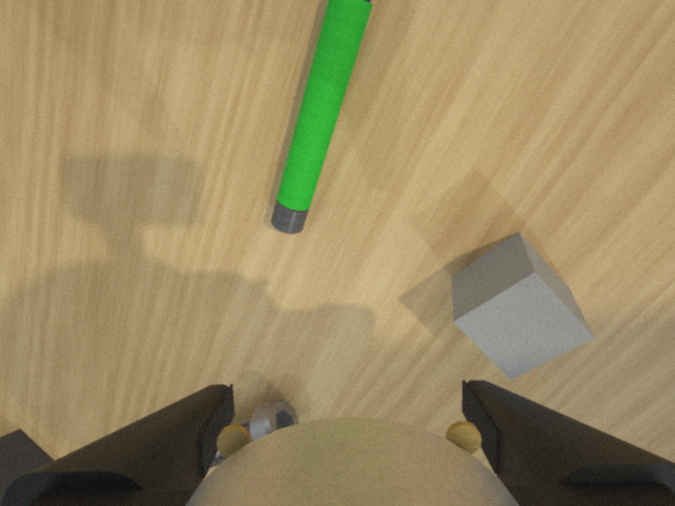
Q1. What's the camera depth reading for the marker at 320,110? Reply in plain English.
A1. The estimated depth of the marker at 320,110 from the camera is 0.137 meters.

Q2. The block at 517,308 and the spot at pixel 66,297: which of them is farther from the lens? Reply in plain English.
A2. Comparing how far the block at 517,308 and the spot at pixel 66,297 are from the camera, the farther is the spot at pixel 66,297.

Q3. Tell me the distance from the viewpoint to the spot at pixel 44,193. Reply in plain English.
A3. The spot at pixel 44,193 appears at a camera distance of 0.193 meters.

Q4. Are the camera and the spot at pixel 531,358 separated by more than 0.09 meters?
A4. yes

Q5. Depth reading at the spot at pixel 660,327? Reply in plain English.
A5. The camera's distance to the spot at pixel 660,327 comes out to 0.159 meters.

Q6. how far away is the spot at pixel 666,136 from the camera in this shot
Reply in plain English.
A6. The depth of the spot at pixel 666,136 is 0.130 meters.

